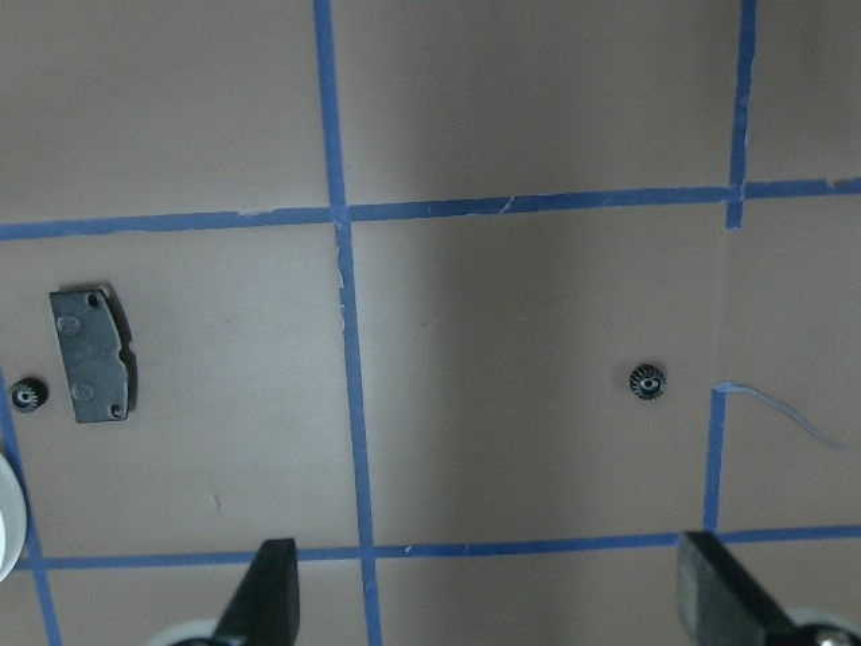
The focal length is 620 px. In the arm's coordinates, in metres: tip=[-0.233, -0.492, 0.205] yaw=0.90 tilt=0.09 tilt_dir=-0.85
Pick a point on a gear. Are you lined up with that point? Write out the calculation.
Gear: pixel (647, 382)
Going straight down, the gripper lands at: (461, 336)
Offset right in the image ≈ 0.122 m
Offset up in the image ≈ -0.032 m
Image right, in the arm's axes = (cos(yaw), sin(yaw)) = (cos(0.90), sin(0.90)) = (0.622, 0.783)
Image up, in the arm's axes = (-sin(yaw), cos(yaw)) = (-0.783, 0.622)
Move = offset right * image right + offset up * image up = 0.122 * (0.622, 0.783) + (-0.032) * (-0.783, 0.622) = (0.101, 0.076) m
Target = tip + move = (-0.233, -0.492) + (0.101, 0.076) = (-0.132, -0.416) m
Length of the move = sqrt(0.101^2 + 0.076^2) = 0.126 m
Lined up (within 0.02 m)? 0.126 >= 0.02, so no
